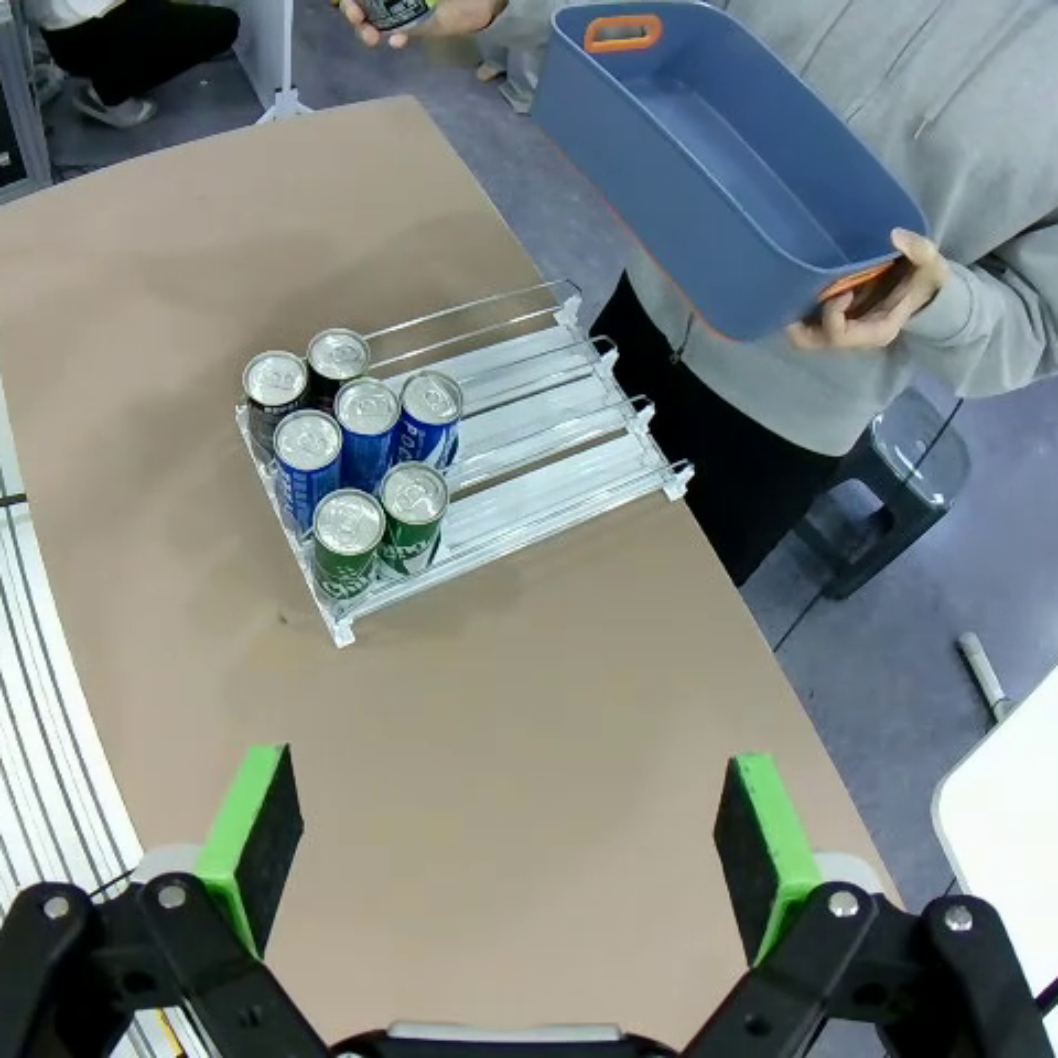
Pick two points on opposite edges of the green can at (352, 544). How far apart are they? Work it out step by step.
Real size ≈ 4.7 cm
Edge pixels: (314, 544), (380, 544)
Size in pixels = 380 - 314 = 66 px
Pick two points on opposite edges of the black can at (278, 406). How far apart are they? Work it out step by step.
Real size ≈ 4.5 cm
Edge pixels: (247, 406), (303, 406)
Size in pixels = 303 - 247 = 56 px
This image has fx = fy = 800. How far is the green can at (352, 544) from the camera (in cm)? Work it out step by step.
Distance from the camera = focal length * real size / size in pixels = 800 * 4.7 / 66 = 57.0 cm
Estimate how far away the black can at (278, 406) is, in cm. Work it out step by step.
Distance from the camera = focal length * real size / size in pixels = 800 * 4.5 / 56 = 64.3 cm
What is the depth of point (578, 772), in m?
0.67
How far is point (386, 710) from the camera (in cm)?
65.6
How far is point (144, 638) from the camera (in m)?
0.64
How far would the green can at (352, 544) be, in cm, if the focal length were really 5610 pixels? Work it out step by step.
Distance from the camera = focal length * real size / size in pixels = 5610 * 4.7 / 66 = 399.5 cm
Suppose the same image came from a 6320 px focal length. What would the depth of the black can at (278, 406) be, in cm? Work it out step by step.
Distance from the camera = focal length * real size / size in pixels = 6320 * 4.5 / 56 = 507.9 cm
